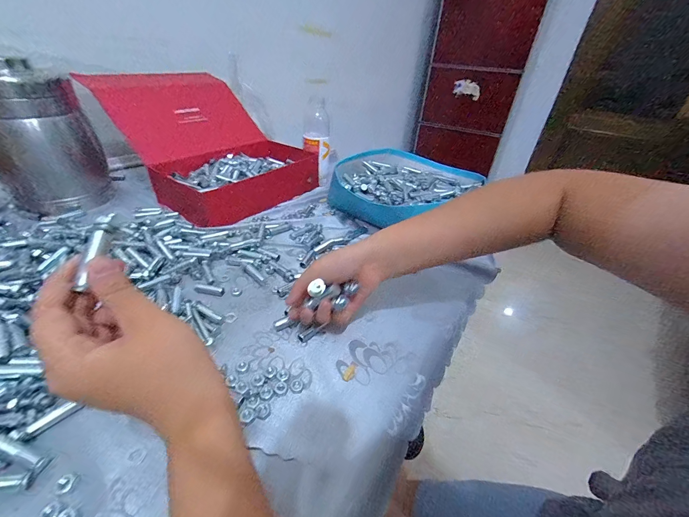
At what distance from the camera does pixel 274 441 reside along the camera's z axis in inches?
10.18

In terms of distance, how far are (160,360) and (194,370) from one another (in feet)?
0.067

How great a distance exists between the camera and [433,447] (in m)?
0.964

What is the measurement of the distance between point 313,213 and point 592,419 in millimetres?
1289

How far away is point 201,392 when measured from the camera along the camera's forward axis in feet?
0.591

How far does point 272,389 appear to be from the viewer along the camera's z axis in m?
0.296

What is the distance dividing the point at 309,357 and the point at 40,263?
36.6 cm

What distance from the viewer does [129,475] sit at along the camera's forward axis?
23.4cm

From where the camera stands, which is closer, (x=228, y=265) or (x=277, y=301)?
(x=277, y=301)

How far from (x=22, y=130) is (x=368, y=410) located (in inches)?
26.40

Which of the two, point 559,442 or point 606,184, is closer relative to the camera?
point 606,184

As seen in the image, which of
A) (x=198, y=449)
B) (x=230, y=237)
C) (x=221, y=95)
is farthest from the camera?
(x=221, y=95)

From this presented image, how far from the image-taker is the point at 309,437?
0.264 meters

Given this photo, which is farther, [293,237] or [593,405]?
[593,405]

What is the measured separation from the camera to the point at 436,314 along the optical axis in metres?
0.406

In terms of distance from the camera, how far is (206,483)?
0.159 meters

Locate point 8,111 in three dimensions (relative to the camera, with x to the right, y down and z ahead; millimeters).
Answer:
(-506, -222, 445)

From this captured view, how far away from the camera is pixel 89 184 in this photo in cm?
56.2

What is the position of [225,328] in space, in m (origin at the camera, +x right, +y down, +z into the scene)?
(-0.144, 0.084, 0.356)

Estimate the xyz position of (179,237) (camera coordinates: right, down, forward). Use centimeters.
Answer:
(-27.4, -3.6, 49.0)

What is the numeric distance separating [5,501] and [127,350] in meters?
0.175

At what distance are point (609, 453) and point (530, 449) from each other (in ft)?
0.866

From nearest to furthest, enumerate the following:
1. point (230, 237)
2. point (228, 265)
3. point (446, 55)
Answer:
point (228, 265) < point (230, 237) < point (446, 55)
